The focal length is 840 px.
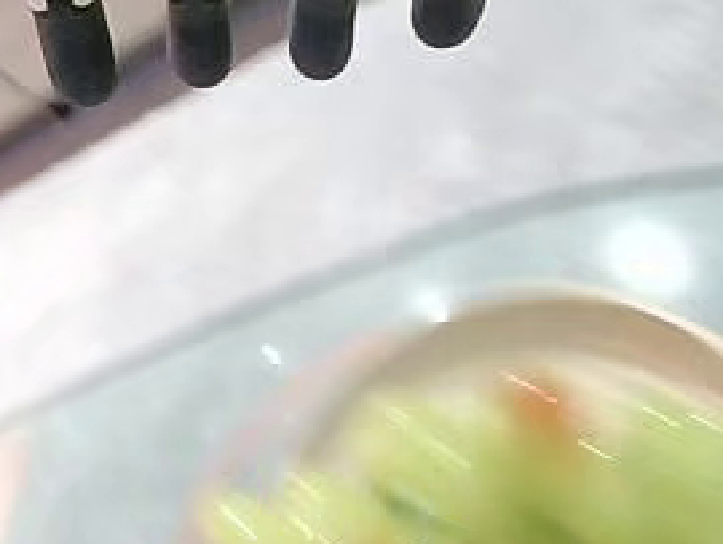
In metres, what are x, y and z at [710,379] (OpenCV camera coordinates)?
(0.108, 0.033, 0.283)

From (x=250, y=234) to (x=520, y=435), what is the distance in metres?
0.989

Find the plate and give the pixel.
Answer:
(569,320)

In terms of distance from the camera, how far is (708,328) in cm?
29.3

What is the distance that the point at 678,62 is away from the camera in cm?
89.4

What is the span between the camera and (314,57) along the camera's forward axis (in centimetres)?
19.7

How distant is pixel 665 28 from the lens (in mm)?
924

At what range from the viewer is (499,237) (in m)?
0.386

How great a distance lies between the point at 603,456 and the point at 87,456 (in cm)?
37.6

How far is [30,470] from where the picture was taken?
0.529m

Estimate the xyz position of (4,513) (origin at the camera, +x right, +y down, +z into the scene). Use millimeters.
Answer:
(-224, 152, 520)

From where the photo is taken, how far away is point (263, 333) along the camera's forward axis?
465mm

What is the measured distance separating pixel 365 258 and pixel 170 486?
6.32 inches

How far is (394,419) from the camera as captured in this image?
0.229 meters
